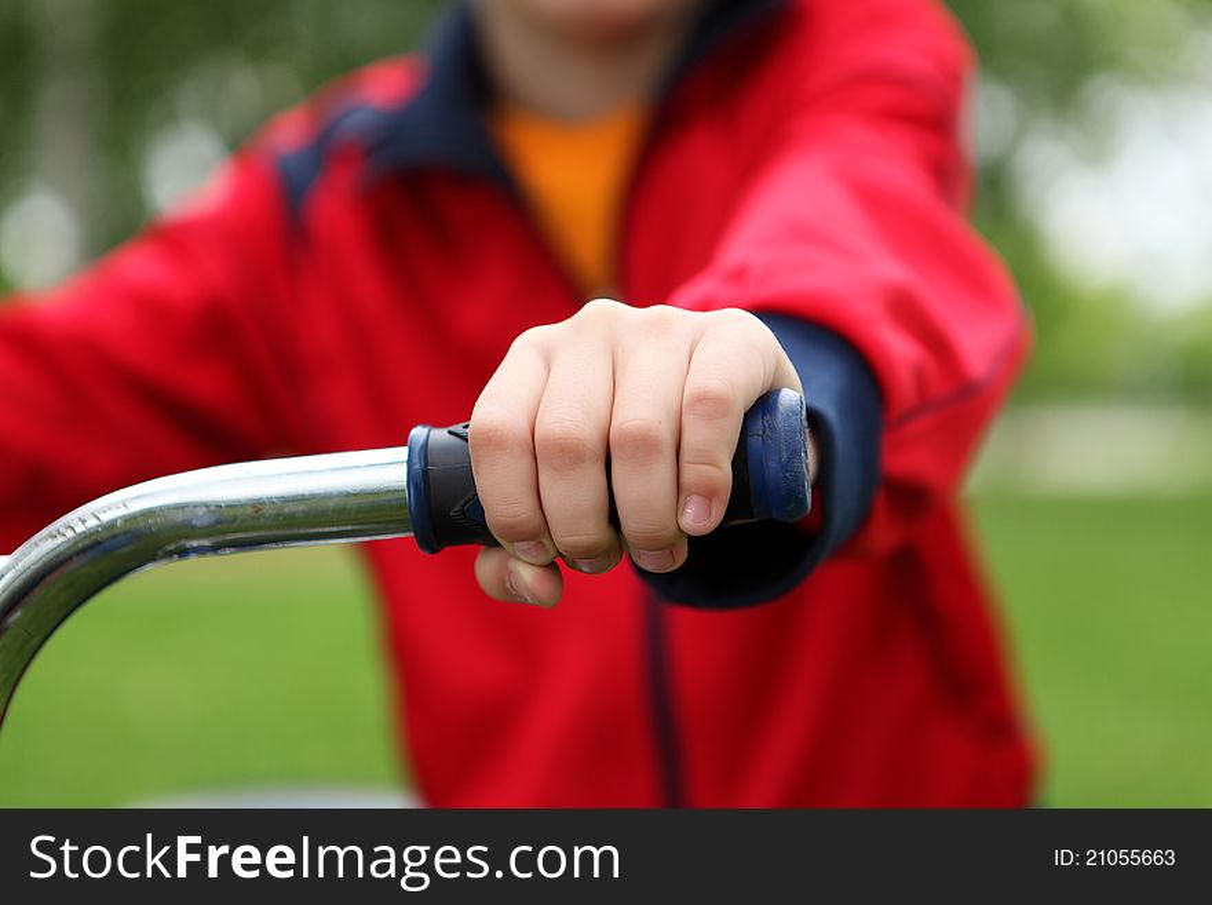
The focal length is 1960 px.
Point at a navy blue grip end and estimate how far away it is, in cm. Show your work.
Pixel: (778, 458)
Opposite edges: (776, 390), (781, 521)
Span in pixels = sqrt((781 - 776)^2 + (521 - 390)^2) = 131 px
Real span: about 3.4 cm
Distance from the camera = focal length * real span / span in pixels = 1960 * 3.4 / 131 = 50.9 cm
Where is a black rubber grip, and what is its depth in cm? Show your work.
Pixel: (747, 500)
Opposite edges: (408, 495), (807, 459)
Span in pixels = sqrt((807 - 408)^2 + (495 - 459)^2) = 401 px
Real span: about 10.5 cm
Distance from the camera = focal length * real span / span in pixels = 1960 * 10.5 / 401 = 51.3 cm
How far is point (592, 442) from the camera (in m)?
0.51
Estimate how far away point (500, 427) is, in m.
0.51
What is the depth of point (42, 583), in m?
0.55
